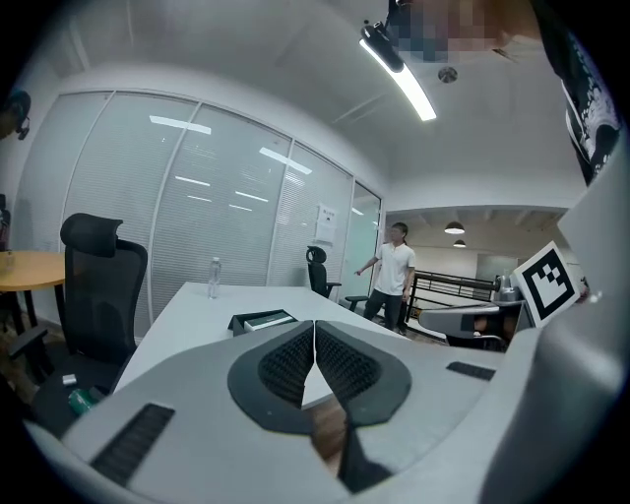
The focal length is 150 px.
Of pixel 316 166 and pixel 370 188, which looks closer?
pixel 316 166

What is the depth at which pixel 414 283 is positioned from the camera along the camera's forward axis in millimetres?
2229

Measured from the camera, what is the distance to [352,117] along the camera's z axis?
1.840 metres

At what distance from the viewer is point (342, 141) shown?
6.453 feet

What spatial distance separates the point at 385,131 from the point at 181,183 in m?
3.288

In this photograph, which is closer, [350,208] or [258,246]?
[258,246]

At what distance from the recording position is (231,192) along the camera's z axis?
1.213 meters

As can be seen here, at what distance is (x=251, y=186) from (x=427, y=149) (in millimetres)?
3196

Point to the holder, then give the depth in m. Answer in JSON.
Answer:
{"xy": [263, 322], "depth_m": 0.445}

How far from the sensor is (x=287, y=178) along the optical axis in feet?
4.998

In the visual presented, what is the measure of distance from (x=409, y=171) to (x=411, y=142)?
0.709 metres

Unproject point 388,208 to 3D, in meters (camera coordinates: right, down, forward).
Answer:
(1.517, -0.852, 2.693)

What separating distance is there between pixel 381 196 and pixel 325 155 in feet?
4.773

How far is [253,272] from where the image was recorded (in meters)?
1.381

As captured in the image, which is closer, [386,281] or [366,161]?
[386,281]

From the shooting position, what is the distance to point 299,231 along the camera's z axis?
1.655 metres

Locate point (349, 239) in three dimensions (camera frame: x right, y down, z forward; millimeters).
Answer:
(570, -170, 2172)

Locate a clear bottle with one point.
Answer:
(214, 277)

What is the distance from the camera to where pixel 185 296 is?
63.9cm
